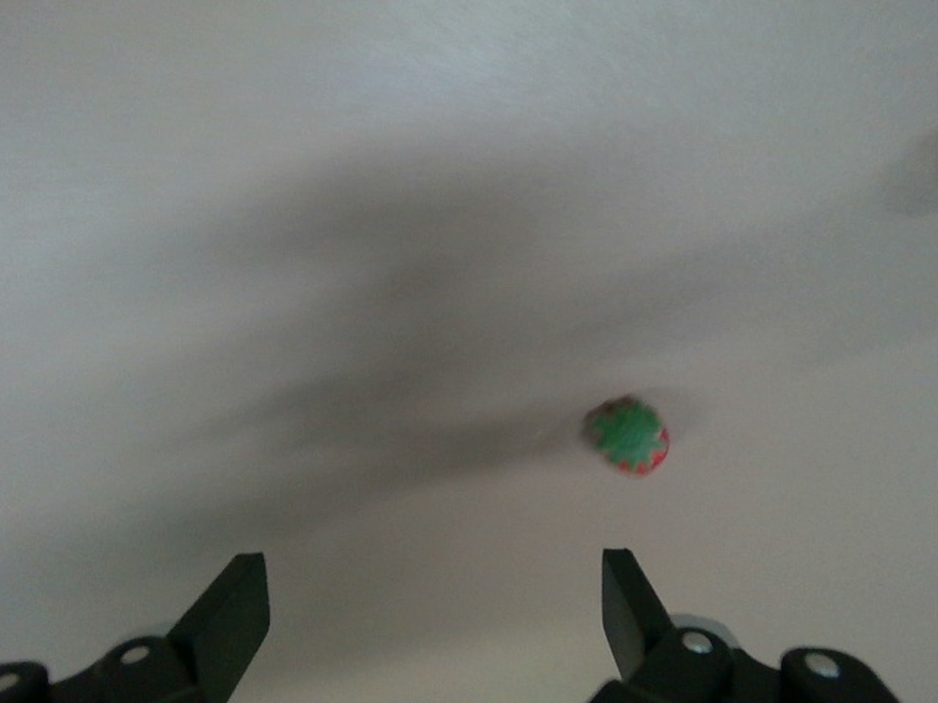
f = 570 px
Query: Q: in the end effector's frame, how should the end effector translate to align with the cap-up strawberry located at (629, 437)?
A) right: 8.1 cm and up: 1.2 cm
B) left: 8.1 cm and up: 1.2 cm
Result: A) right: 8.1 cm and up: 1.2 cm
Query: camera to the cap-up strawberry located at (629, 437) distance pls
A) 25.1 cm
B) 77.9 cm
C) 44.3 cm
D) 14.3 cm
Result: A) 25.1 cm
